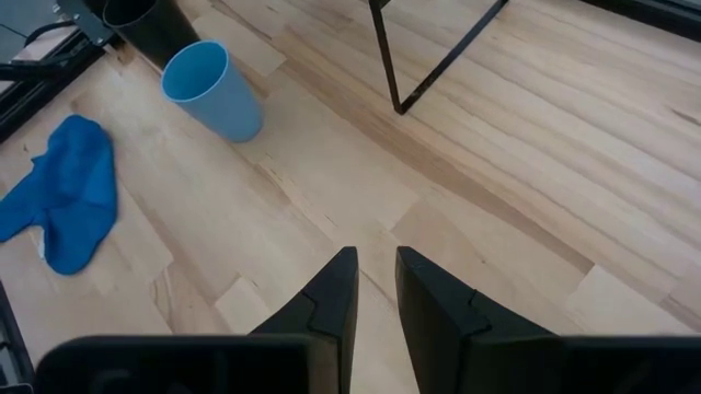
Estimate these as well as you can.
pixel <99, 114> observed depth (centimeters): 54.0
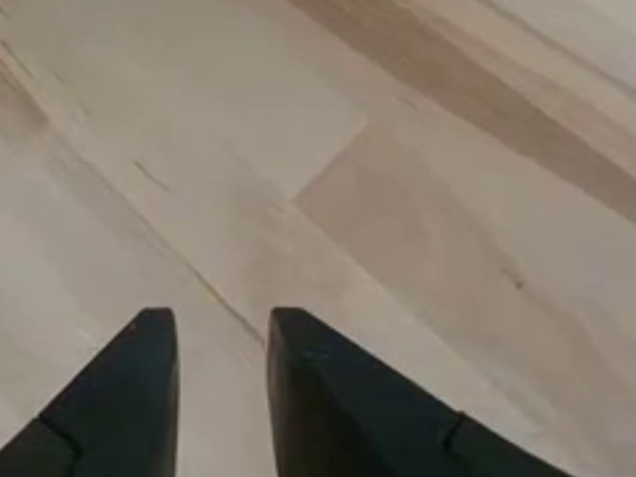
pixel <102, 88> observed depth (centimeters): 37.5
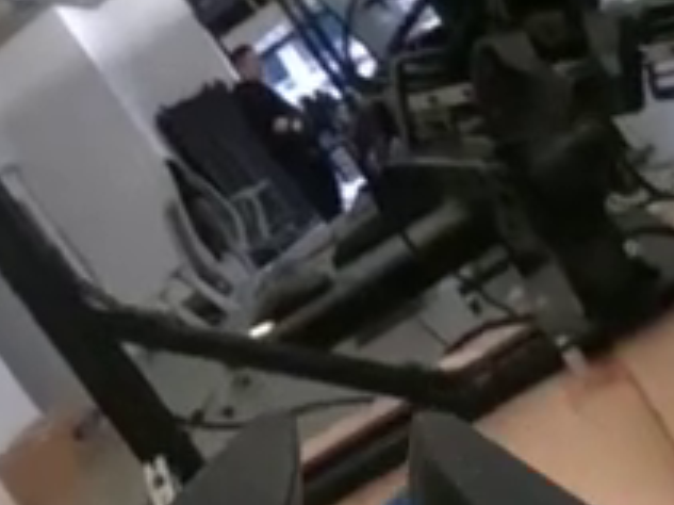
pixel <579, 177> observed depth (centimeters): 77.3
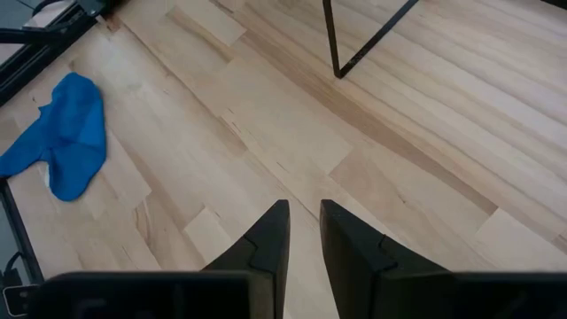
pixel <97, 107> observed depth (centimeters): 48.9
